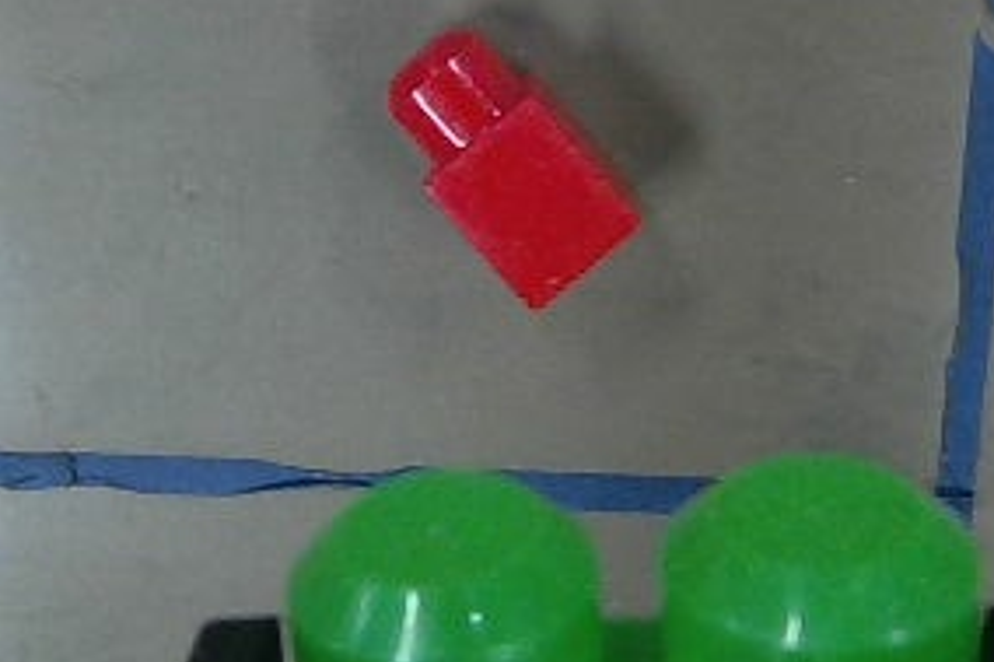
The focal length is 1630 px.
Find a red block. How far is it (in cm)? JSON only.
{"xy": [519, 180], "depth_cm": 34.3}
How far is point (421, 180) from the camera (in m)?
0.374
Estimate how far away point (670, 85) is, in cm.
36.9
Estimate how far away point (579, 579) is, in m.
0.136
